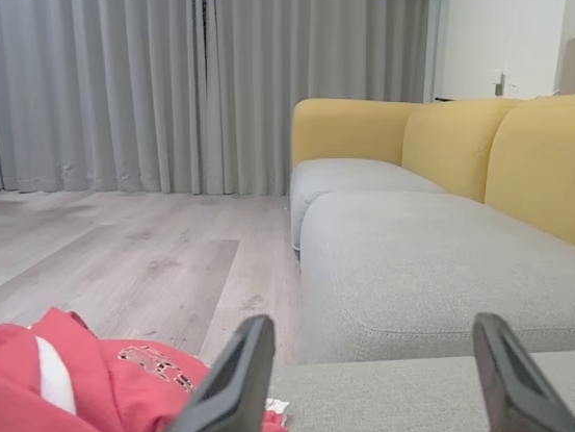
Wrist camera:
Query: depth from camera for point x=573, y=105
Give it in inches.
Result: I'd say 47.7 inches.
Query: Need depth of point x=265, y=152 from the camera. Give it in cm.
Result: Its depth is about 372.1 centimetres.
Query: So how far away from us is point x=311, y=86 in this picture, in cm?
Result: It's about 365.0 centimetres away.
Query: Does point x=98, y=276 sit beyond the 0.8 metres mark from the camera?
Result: Yep
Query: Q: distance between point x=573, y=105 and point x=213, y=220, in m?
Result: The distance is about 1.987 metres.
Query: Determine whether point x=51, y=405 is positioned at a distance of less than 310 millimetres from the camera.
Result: Yep
